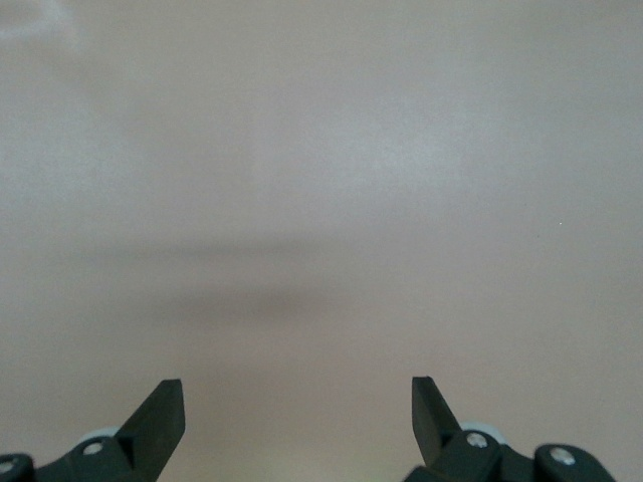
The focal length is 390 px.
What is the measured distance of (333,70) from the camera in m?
0.62

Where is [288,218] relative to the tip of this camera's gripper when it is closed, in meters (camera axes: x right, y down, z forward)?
(-0.048, -0.100, 0.487)

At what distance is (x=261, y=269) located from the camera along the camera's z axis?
66.5 cm

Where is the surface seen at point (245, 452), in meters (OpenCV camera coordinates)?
(-0.145, 0.388, 0.714)

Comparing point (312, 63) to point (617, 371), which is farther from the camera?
point (617, 371)

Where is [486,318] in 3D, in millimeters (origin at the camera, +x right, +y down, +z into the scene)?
(277, 130, 660)

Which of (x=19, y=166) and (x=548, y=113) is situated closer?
(x=548, y=113)

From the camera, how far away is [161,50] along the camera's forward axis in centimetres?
62.2

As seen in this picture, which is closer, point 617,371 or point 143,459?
point 143,459

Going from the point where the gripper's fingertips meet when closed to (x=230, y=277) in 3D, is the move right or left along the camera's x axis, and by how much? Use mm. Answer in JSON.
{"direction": "left", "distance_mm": 150}

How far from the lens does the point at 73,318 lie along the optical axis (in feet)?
2.27

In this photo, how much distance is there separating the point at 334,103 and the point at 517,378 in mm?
563

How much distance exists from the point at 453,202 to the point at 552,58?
10.45 inches

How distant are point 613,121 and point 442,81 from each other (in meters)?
0.28

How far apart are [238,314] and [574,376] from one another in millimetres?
593

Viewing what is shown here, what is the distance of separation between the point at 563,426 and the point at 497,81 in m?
0.60

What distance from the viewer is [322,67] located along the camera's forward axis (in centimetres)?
61.6

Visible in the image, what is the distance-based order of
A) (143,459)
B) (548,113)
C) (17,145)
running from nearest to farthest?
1. (143,459)
2. (548,113)
3. (17,145)

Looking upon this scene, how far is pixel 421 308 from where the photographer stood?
2.174ft

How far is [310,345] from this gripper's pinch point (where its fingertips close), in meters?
0.53

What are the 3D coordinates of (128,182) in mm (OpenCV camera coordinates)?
(-331, -102, 653)

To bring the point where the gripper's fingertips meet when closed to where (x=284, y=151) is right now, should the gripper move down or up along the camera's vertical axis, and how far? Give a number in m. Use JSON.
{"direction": "up", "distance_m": 0.209}

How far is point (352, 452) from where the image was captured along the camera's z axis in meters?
0.71

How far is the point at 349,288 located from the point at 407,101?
0.32m

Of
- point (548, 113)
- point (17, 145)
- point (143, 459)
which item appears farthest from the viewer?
point (17, 145)

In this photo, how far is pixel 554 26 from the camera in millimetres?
593

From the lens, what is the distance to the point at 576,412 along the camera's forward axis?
67.7cm
